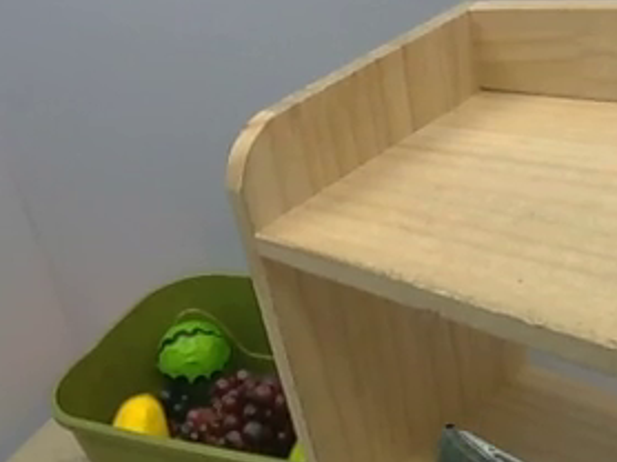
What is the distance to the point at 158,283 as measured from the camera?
1.07 metres

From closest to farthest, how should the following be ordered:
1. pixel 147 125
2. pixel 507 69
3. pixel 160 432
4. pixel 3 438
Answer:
pixel 507 69
pixel 160 432
pixel 147 125
pixel 3 438

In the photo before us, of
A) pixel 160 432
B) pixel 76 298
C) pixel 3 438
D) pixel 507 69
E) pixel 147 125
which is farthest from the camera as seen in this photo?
pixel 76 298

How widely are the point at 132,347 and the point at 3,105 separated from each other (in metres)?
0.34

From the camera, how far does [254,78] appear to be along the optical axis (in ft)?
2.84

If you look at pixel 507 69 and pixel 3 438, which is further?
pixel 3 438

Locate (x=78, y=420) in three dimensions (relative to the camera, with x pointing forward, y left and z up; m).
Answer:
(0.801, 0.219, -0.180)

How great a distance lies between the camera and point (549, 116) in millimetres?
497

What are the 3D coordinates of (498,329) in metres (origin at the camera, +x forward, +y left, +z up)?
(0.356, -0.074, -0.040)

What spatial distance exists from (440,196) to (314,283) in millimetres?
92

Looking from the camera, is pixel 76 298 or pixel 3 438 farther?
pixel 76 298

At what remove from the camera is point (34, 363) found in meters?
1.12

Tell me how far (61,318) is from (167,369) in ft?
0.91

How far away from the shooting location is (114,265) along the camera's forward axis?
1.09m

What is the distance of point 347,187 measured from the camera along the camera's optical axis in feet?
1.57

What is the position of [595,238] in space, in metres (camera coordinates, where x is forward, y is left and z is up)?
(0.379, -0.117, -0.004)

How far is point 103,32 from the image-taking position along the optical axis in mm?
920

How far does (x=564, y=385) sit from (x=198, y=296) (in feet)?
1.61

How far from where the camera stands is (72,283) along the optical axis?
1.15 meters

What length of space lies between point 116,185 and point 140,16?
215 mm

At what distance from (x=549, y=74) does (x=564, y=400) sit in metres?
0.23

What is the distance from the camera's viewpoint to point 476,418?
616mm
